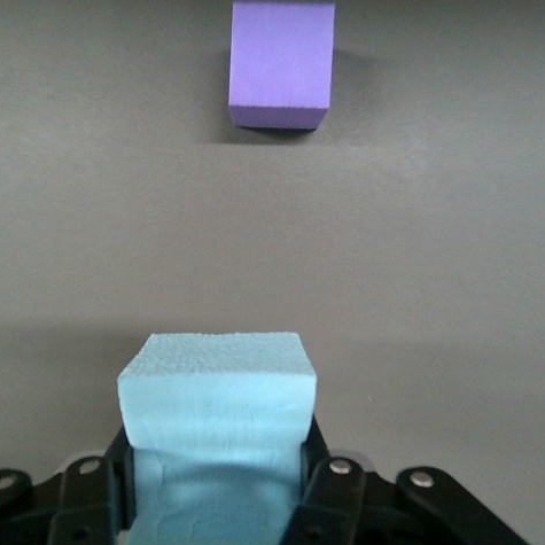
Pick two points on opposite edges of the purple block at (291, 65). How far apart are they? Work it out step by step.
Physical size ~ 6.3 cm
Endpoints: (229, 63), (331, 67)
Size in pixels = sqrt((331 - 229)**2 + (67 - 63)**2) = 102 px
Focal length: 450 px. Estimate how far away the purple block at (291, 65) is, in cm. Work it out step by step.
Depth = focal length * physical size / size in pixels = 450 * 6.3 / 102 = 27.8 cm
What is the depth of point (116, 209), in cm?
34.2
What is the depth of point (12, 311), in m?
0.354
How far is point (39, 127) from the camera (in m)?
0.337
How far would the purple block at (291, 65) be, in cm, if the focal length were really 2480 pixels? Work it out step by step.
Depth = focal length * physical size / size in pixels = 2480 * 6.3 / 102 = 153.2 cm
